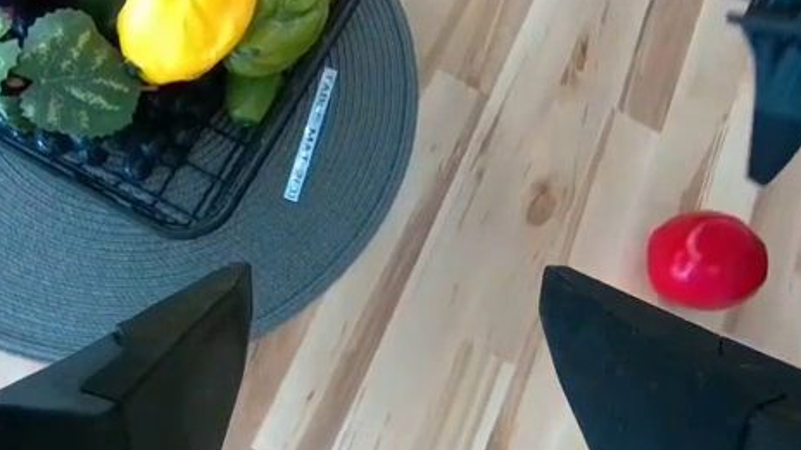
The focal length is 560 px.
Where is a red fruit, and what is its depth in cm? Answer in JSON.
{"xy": [705, 252], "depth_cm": 34.8}
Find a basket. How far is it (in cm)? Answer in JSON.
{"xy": [178, 187], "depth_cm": 34.3}
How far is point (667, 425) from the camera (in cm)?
7.1
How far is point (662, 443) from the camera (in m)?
0.072
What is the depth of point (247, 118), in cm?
32.7
